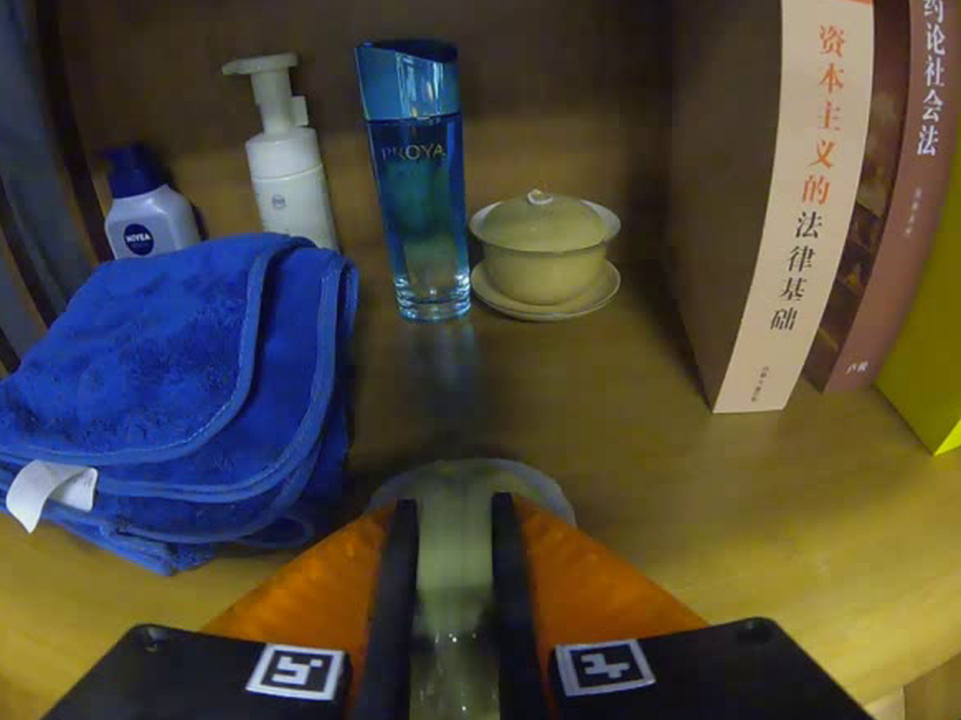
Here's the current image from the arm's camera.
[request] What's the as-the-crow-flies distance from the white pump bottle at 283,157 to the folded blue towel at 170,405? Say it as you would aloud.
[reply] Eighteen centimetres
[request] need width of the tall blue bottle at 418,182
Say it as you would aloud.
[reply] Four centimetres
[request] What distance separates the small blue-capped bottle at 147,207 from the camera? Say it as you would aloud.
[reply] Thirty centimetres
[request] Given the folded blue towel at 170,405 and the white pump bottle at 283,157, return the one closer to the camera.
[reply] The folded blue towel
[request] how far away is the tall blue bottle at 418,182 from the camera in this shot
Say it as you would aloud.
[reply] Twenty-six centimetres
[request] Compute the depth of the wooden tabletop at 781,504 in camera coordinates. Say it as you would aloud.
[reply] Eighteen centimetres
